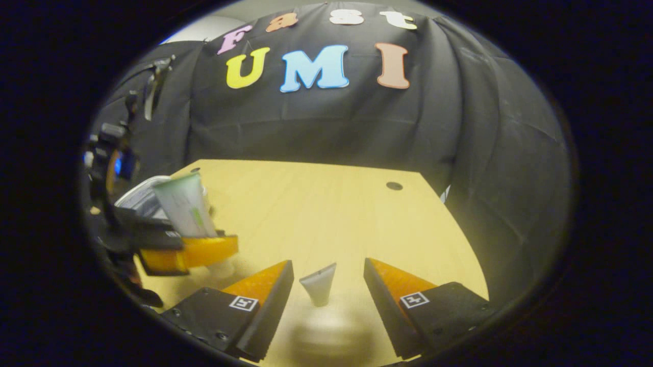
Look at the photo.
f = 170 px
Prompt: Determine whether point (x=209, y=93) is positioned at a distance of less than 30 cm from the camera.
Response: No

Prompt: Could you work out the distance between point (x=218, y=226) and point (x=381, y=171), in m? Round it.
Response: About 0.56 m, straight-line.

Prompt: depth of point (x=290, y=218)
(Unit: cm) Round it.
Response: 36 cm, roughly.

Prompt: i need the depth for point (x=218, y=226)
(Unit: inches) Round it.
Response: Looks like 13 in.

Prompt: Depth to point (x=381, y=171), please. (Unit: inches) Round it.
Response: Its depth is about 23 in.

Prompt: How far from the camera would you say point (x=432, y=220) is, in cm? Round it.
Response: About 34 cm.

